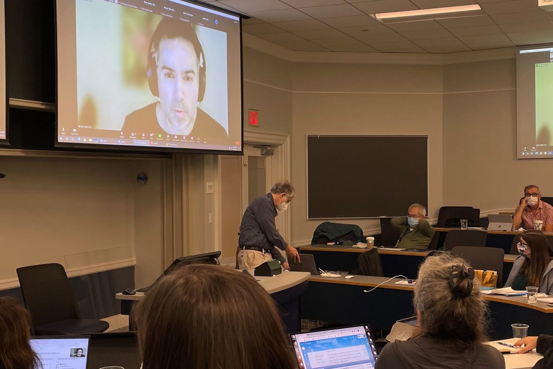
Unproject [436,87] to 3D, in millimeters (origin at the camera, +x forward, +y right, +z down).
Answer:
(10672, 2482, -1502)

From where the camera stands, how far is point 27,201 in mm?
6300

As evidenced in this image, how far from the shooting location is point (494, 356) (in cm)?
232

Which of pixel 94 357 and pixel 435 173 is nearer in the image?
pixel 94 357

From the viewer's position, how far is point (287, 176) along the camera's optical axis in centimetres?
992

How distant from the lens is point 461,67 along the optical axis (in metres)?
10.5

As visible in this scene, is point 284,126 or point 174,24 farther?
point 284,126

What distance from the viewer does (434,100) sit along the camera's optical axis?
10678mm

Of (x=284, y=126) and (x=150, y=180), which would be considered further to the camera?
(x=284, y=126)

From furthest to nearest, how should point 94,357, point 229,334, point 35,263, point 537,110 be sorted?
point 537,110 → point 35,263 → point 94,357 → point 229,334

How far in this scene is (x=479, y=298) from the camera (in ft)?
7.90

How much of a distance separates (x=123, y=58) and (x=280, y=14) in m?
2.18

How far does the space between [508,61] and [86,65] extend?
260 inches

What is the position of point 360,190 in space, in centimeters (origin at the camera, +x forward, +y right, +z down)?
(1027, 125, 9)

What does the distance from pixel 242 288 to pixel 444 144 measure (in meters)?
9.98

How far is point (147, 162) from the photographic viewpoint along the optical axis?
777 centimetres

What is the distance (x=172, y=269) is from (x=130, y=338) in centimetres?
193

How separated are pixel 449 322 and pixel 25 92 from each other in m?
4.48

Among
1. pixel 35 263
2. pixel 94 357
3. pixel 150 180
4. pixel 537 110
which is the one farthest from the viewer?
pixel 537 110

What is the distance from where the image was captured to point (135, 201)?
7769mm

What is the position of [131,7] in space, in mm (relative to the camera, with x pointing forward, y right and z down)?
(6488, -1320, -1618)

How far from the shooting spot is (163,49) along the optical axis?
6823mm

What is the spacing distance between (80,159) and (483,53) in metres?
6.23
